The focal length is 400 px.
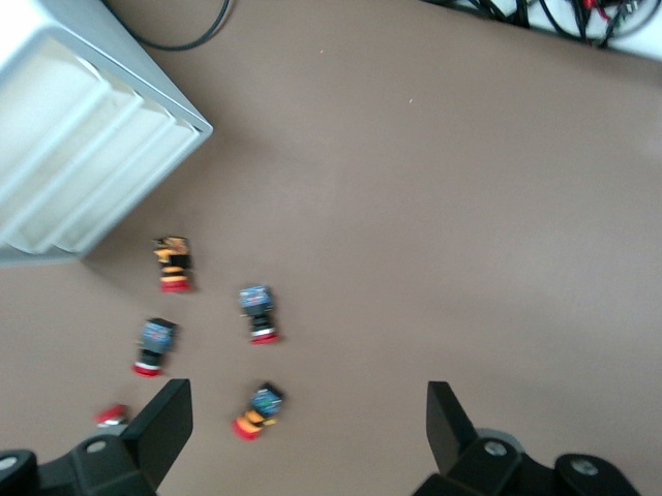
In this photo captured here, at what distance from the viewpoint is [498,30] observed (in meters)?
0.514

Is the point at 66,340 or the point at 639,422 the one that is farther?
the point at 66,340

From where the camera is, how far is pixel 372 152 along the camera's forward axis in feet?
1.762

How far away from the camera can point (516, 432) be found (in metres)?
0.532

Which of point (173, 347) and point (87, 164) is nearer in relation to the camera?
point (87, 164)

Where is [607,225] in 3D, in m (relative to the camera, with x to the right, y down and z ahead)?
(0.351, -0.034, 0.510)

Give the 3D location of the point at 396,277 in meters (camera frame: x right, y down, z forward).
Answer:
(0.084, 0.034, 0.541)

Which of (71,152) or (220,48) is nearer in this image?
(71,152)

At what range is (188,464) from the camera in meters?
0.583

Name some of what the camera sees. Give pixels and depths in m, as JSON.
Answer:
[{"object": "red buttons", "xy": [260, 311], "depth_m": 0.537}]

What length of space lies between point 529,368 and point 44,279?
705 mm

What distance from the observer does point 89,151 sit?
422 millimetres

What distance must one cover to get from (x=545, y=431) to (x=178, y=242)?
1.826ft

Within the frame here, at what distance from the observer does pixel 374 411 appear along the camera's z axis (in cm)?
55.1

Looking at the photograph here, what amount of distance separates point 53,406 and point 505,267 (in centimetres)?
69.1

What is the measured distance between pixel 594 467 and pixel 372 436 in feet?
1.647

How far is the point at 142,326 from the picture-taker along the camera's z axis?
58.3cm

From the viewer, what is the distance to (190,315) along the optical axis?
22.60 inches
